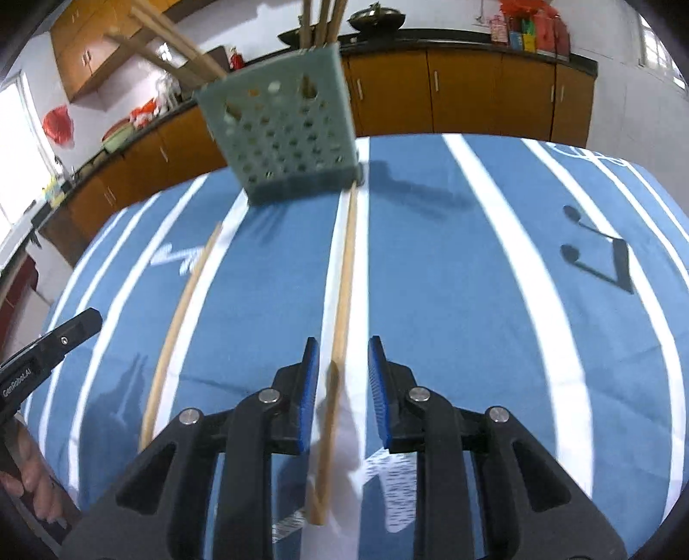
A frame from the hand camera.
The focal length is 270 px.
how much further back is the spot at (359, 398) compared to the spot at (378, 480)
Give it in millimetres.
29 millimeters
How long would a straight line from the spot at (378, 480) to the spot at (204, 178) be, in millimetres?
450 millimeters
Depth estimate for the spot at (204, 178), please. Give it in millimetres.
370 millimeters
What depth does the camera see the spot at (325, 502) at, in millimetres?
94 millimeters
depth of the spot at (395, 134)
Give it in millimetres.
1210 millimeters
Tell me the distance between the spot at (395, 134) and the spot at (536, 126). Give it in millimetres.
878 millimeters
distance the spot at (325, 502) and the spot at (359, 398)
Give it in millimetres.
60 millimeters
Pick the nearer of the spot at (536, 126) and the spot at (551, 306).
the spot at (551, 306)
